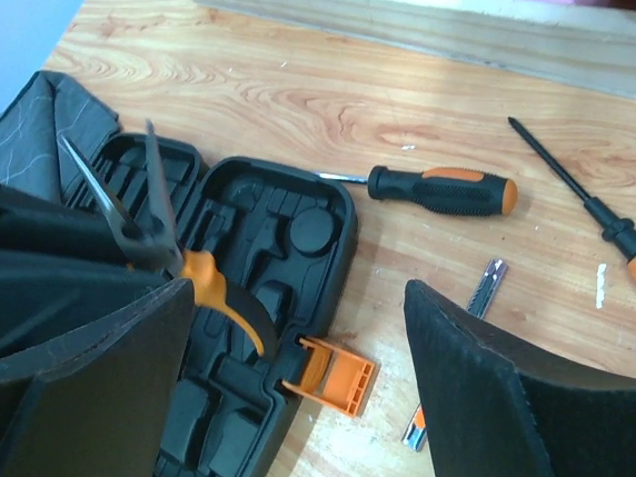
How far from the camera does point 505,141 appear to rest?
0.975 feet

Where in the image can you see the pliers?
[140, 231]

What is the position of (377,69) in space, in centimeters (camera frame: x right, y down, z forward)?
(5.0, -14.3, 36.4)

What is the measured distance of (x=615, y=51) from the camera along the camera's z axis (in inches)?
9.80

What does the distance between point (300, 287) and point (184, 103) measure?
263 millimetres

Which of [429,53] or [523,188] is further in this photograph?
[429,53]

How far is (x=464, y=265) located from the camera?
11.03 inches

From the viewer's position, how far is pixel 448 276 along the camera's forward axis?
28.2cm

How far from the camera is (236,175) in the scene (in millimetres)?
364

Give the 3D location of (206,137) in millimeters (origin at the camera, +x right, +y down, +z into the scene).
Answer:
(-109, -99, 421)

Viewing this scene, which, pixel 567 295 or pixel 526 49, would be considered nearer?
pixel 567 295

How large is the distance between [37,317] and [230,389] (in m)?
0.165

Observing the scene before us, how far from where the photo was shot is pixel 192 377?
12.24 inches

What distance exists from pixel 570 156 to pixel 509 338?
0.757 ft

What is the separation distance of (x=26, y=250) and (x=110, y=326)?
0.116 metres

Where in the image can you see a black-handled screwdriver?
(441, 189)

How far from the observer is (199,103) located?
0.443 metres

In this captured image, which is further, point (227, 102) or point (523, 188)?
point (227, 102)

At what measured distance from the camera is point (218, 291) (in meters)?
0.208
